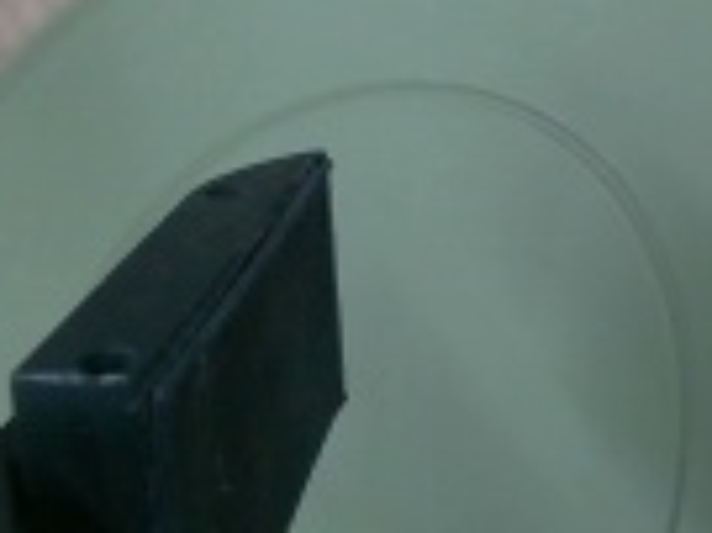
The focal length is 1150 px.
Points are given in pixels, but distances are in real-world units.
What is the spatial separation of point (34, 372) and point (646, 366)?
0.226 ft

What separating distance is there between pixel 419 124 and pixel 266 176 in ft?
0.159

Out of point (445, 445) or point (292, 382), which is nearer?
point (292, 382)

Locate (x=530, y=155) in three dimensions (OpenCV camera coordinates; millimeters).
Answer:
(20, -13, 132)

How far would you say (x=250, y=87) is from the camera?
15.3 cm

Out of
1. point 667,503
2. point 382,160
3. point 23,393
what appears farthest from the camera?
point 382,160

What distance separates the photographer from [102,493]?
0.071 m

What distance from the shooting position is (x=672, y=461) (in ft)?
0.381

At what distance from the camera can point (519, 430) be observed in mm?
125

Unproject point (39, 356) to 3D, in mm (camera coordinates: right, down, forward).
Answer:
(-17, 5, 72)

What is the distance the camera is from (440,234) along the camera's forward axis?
0.444ft

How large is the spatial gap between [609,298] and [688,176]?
0.052 feet

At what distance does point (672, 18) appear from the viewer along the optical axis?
127mm

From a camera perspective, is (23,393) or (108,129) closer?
(23,393)

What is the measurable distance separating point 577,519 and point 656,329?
0.021 m

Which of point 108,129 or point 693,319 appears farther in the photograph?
point 108,129

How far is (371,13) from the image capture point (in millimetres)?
148

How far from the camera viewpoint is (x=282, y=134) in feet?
0.474

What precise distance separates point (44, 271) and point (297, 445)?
0.252 feet

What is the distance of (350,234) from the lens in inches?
5.42

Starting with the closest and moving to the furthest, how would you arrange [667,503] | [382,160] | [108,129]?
[667,503], [382,160], [108,129]

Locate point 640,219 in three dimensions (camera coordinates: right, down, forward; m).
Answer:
(0.031, -0.005, 0.123)
